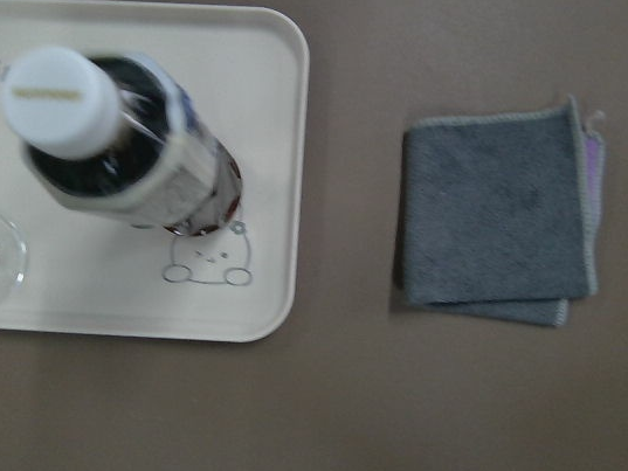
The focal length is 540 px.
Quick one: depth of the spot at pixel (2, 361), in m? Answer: 0.356 meters
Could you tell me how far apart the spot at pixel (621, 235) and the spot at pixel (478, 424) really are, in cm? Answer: 15.8 centimeters
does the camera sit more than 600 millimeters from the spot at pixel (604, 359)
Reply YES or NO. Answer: NO
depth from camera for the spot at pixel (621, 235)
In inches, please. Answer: 14.5 inches
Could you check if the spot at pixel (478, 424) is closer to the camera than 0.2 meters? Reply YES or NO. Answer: NO
